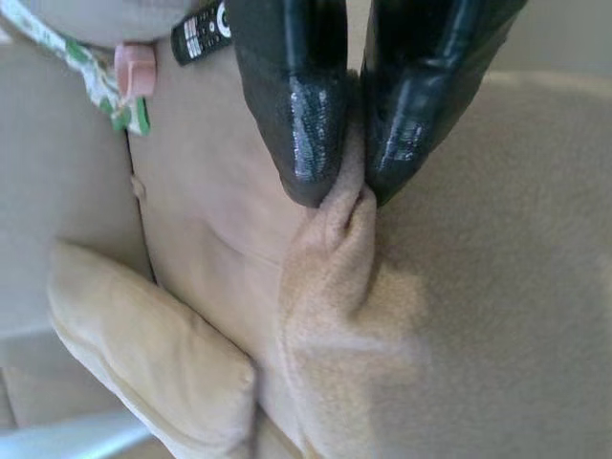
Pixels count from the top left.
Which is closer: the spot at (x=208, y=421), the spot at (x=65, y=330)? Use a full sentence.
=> Between the spot at (x=208, y=421) and the spot at (x=65, y=330), the lens is nearest to the spot at (x=208, y=421).
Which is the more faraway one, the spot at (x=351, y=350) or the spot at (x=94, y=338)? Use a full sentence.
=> Of the two, the spot at (x=351, y=350) and the spot at (x=94, y=338), the farther is the spot at (x=94, y=338).
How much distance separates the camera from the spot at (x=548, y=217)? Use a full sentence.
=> The distance from the camera to the spot at (x=548, y=217) is 0.103 m.
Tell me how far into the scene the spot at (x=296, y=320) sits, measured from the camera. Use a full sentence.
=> The range from the camera to the spot at (x=296, y=320) is 0.088 m.
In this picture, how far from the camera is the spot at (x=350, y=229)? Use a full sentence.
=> Seen from the camera, the spot at (x=350, y=229) lies at a depth of 0.079 m.
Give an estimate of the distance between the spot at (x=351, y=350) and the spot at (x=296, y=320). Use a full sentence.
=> Going straight from the spot at (x=351, y=350) to the spot at (x=296, y=320) covers 0.014 m.
